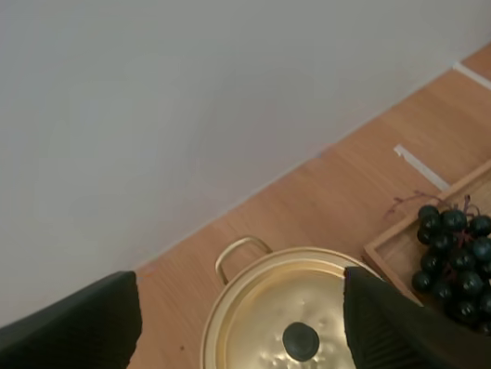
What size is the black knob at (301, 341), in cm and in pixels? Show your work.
Real size ≈ 2.8 cm
Opposite edges: (287, 327), (314, 354)
Size in pixels = √((314 - 287)² + (354 - 327)²) = 38 px
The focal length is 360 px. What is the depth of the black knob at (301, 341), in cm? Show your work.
Depth = focal length · real size / size in pixels = 360 · 2.8 / 38 = 26.5 cm
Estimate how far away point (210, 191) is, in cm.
41.7
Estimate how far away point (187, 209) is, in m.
0.416
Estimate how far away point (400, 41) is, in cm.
41.6
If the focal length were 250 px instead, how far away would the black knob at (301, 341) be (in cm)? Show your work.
Depth = focal length · real size / size in pixels = 250 · 2.8 / 38 = 18.4 cm
